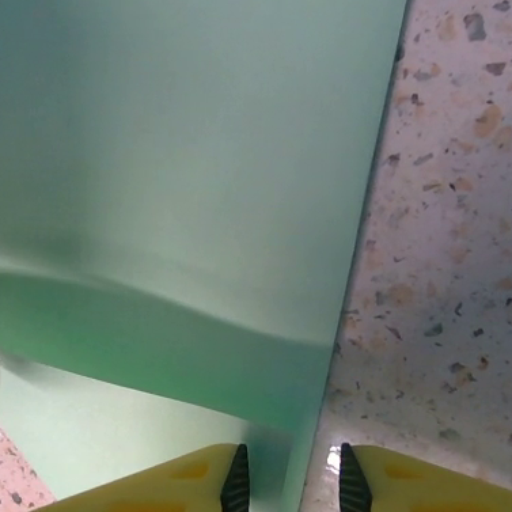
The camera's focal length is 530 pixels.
Would the gripper have to move left or right to meet the thin pale mint-green paper sheet at (x=151, y=114)? Answer: Left.
how much further forward from the fingertips to the thin pale mint-green paper sheet at (x=151, y=114) Answer: Approx. 1.9 inches.
